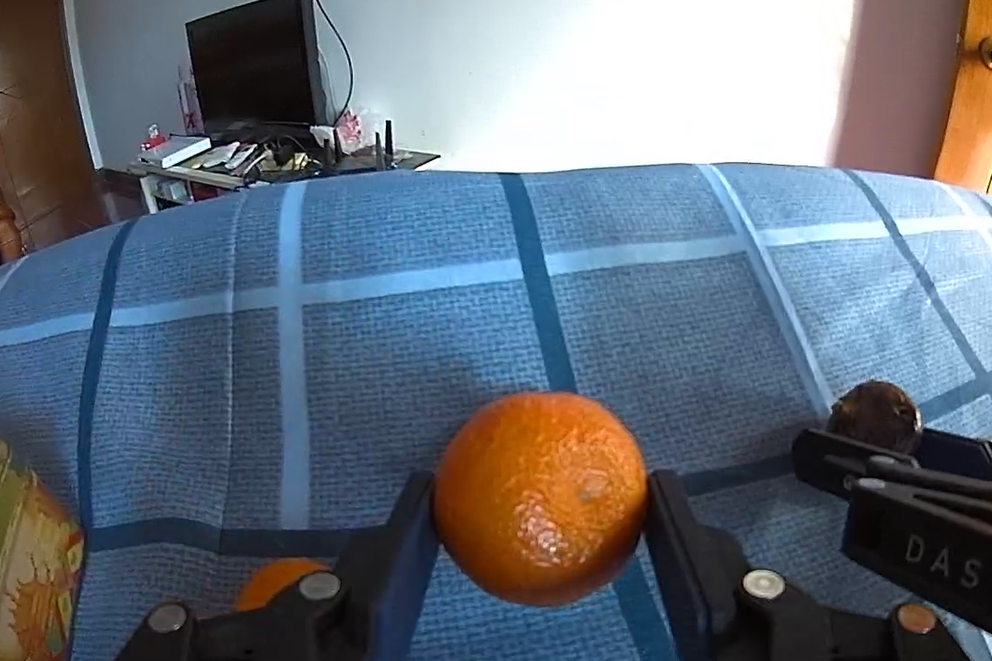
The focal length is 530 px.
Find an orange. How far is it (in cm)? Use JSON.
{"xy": [540, 482], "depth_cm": 9.7}
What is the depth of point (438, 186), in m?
0.233
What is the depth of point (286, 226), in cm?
21.7
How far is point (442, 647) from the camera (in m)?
0.133
